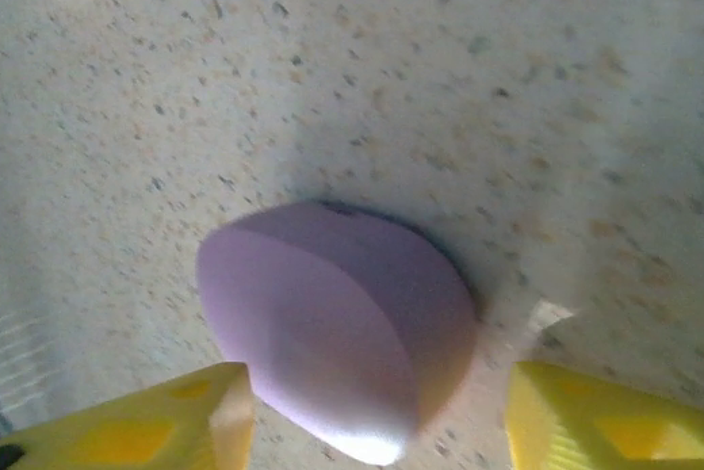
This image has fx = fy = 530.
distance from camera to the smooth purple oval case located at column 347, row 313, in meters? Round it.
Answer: The smooth purple oval case located at column 347, row 313 appears at a camera distance of 0.09m.
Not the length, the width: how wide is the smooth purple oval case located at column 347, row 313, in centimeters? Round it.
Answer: The width across the smooth purple oval case located at column 347, row 313 works out to 6cm.
